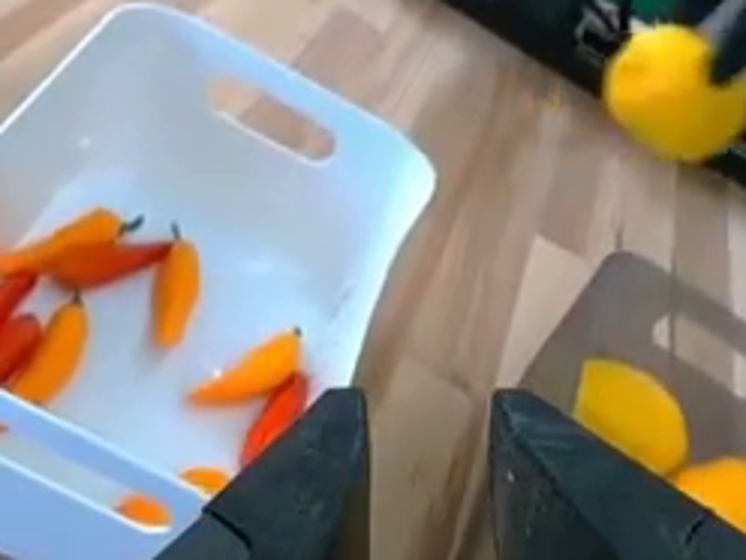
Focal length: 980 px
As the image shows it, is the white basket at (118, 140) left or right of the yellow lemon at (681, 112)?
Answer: left
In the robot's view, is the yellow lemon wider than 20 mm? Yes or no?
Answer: yes
